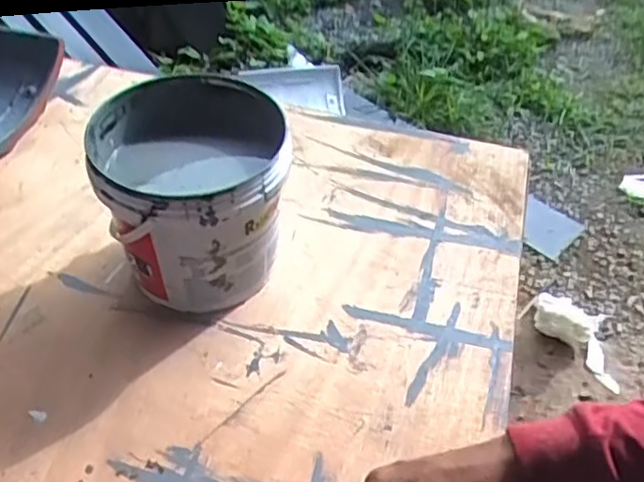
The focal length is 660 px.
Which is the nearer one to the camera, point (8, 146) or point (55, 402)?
point (55, 402)

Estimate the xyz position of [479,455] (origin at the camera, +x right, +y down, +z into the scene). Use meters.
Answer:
(0.097, 0.132, 0.410)

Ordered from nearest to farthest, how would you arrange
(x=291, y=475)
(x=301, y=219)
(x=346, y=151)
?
(x=291, y=475)
(x=301, y=219)
(x=346, y=151)

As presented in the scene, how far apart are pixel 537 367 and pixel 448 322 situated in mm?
973

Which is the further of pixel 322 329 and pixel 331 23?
pixel 331 23

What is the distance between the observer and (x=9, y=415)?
639 mm

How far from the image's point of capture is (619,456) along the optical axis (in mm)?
386

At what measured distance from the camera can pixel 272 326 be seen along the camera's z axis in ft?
2.369

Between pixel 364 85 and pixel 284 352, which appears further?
pixel 364 85

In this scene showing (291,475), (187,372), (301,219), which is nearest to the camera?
(291,475)

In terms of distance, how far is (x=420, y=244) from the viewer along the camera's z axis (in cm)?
80.9

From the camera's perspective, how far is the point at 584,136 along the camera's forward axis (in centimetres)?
234.1

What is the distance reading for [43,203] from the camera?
838 millimetres

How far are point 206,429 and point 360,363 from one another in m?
0.169

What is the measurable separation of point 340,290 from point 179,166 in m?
0.223

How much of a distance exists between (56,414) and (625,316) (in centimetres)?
150.4

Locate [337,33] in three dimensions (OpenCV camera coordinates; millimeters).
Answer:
(63, -847, 2706)

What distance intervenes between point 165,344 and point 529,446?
41.9cm

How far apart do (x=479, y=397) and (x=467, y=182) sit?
1.063 feet

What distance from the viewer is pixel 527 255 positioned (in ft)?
6.118

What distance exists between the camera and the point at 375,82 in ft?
7.912

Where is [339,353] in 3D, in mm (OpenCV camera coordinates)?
(18, 118, 695)

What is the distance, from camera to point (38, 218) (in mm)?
822
